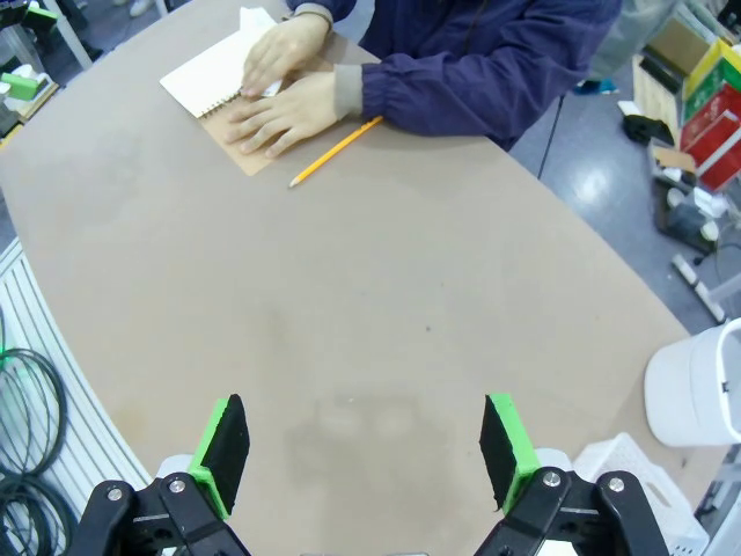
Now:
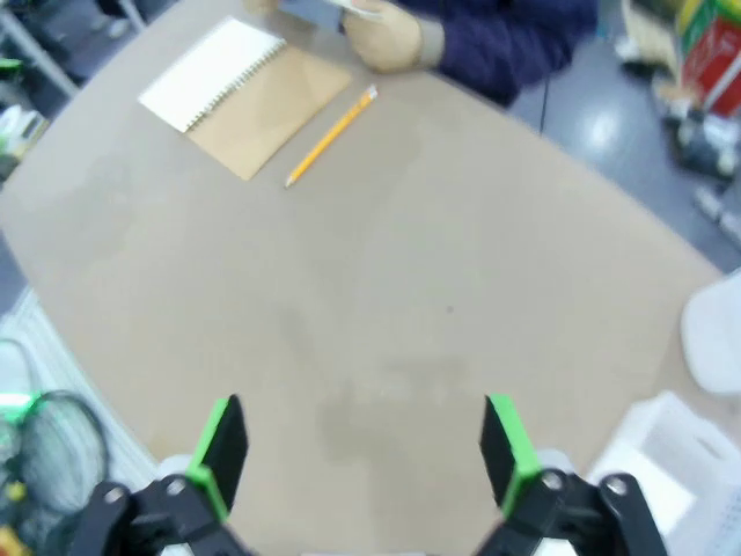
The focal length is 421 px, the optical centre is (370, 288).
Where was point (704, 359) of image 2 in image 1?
[663, 409]
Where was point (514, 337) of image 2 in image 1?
[485, 365]
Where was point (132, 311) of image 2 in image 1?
[120, 284]
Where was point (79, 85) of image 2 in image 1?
[93, 56]
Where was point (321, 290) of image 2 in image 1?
[308, 293]
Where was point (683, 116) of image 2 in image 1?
[676, 178]
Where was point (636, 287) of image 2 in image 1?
[606, 334]
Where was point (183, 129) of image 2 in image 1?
[197, 115]
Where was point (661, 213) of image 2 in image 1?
[639, 271]
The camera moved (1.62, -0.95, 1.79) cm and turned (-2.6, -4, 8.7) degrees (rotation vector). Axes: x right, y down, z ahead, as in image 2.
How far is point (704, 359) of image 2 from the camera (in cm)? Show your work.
Same point in image 1: (663, 409)
Lens distortion: too large to triangulate
Estimated depth ~ 35.3 cm
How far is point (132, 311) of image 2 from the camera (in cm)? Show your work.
Same point in image 1: (120, 284)
Lens distortion: too large to triangulate
Estimated depth ~ 46.4 cm
